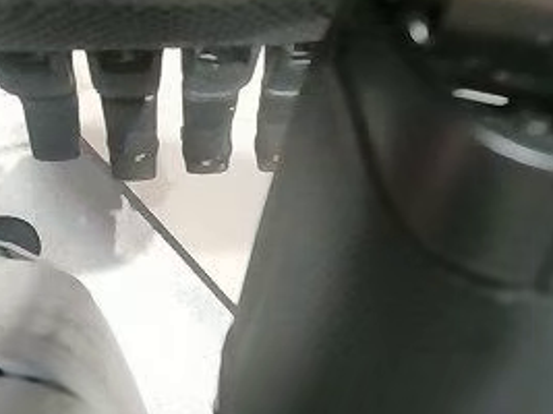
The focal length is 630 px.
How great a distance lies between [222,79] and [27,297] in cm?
6.0

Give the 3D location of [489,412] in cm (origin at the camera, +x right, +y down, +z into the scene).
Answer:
(1.6, 1.6, 5.1)

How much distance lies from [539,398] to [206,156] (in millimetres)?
103

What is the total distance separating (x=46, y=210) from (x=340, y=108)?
0.65 metres

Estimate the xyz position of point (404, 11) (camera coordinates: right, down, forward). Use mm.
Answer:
(10, -16, 53)

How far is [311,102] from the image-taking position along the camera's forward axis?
0.174 ft

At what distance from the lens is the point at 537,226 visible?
0.04 m

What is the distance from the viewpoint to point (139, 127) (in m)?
0.14

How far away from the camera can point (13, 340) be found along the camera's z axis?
99 mm

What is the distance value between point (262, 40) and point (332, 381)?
0.04 m

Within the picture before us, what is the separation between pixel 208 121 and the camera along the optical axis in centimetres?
13.3

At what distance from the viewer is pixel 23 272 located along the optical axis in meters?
0.14

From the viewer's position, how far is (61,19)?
71 millimetres

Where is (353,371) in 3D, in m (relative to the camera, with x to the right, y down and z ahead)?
(0.006, 0.013, 0.052)

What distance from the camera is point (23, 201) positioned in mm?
635

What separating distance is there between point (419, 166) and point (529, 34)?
0.01 meters

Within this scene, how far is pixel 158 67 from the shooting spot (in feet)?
0.39

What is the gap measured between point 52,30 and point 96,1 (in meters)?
0.01
